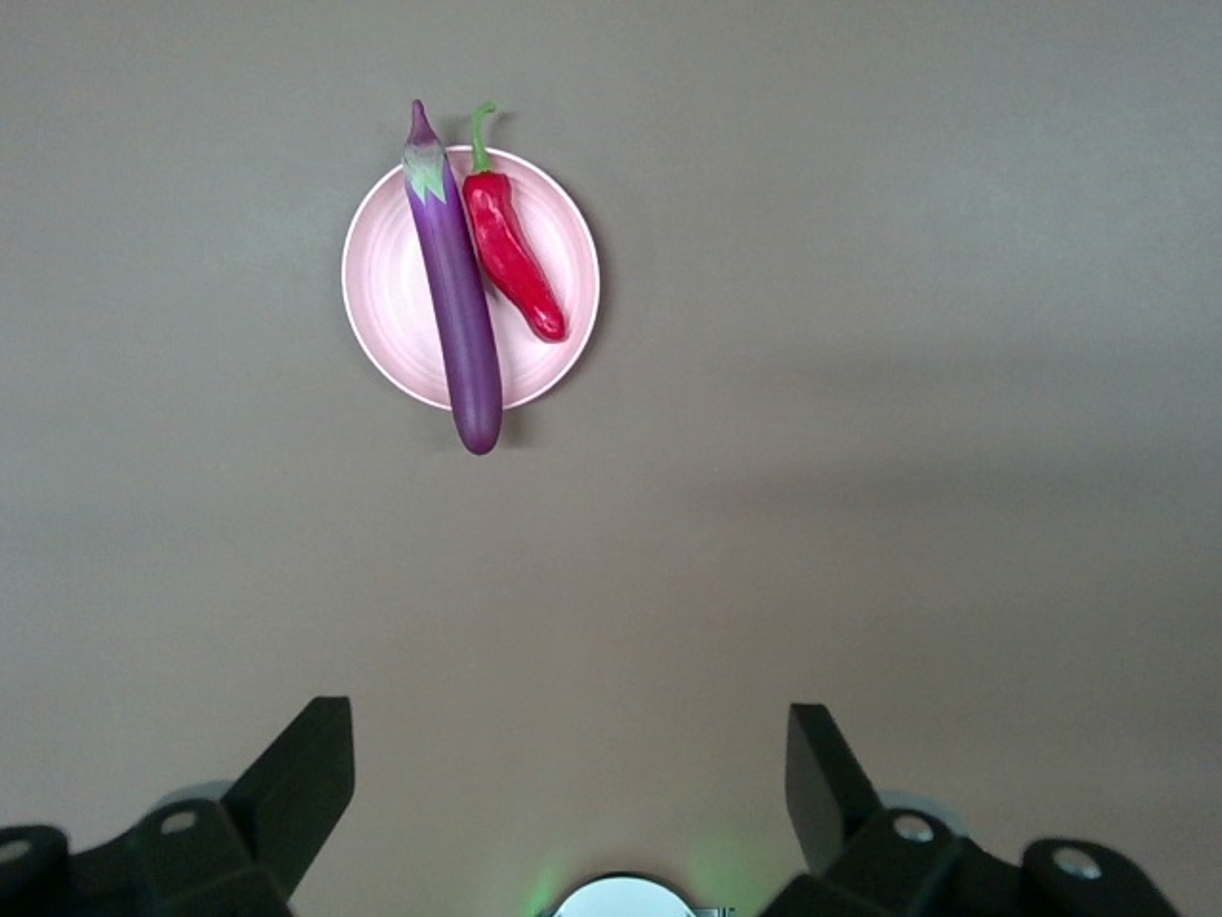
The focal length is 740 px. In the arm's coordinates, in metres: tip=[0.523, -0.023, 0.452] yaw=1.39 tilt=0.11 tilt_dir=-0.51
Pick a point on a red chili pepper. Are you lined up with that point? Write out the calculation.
Red chili pepper: at (503, 247)
Going straight down, the gripper lands at: (624, 435)
Gap right in the picture ≈ -0.084 m
Gap up in the picture ≈ 0.146 m
Picture right, in the arm's axes = (cos(yaw), sin(yaw)) = (cos(1.39), sin(1.39)) = (0.180, 0.984)
Picture up, in the arm's axes = (-sin(yaw), cos(yaw)) = (-0.984, 0.180)
Move = gap right × picture right + gap up × picture up = -0.084 × (0.180, 0.984) + 0.146 × (-0.984, 0.180) = (-0.159, -0.056) m
Goal = tip + move = (0.523, -0.023) + (-0.159, -0.056) = (0.364, -0.079) m
Distance to move = √((-0.159)² + (-0.056)²) = 0.169 m
Lined up (within 0.02 m)? 0.169 ≥ 0.02, so no
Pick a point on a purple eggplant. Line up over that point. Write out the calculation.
Purple eggplant: at (455, 285)
Going straight down, the gripper lands at: (624, 435)
Gap right in the picture ≈ -0.117 m
Gap up in the picture ≈ 0.120 m
Picture right, in the arm's axes = (cos(yaw), sin(yaw)) = (cos(1.39), sin(1.39)) = (0.180, 0.984)
Picture up, in the arm's axes = (-sin(yaw), cos(yaw)) = (-0.984, 0.180)
Move = gap right × picture right + gap up × picture up = -0.117 × (0.180, 0.984) + 0.120 × (-0.984, 0.180) = (-0.139, -0.094) m
Goal = tip + move = (0.523, -0.023) + (-0.139, -0.094) = (0.384, -0.117) m
Distance to move = √((-0.139)² + (-0.094)²) = 0.168 m
Lined up before moving (within 0.02 m)? 0.168 ≥ 0.02, so no
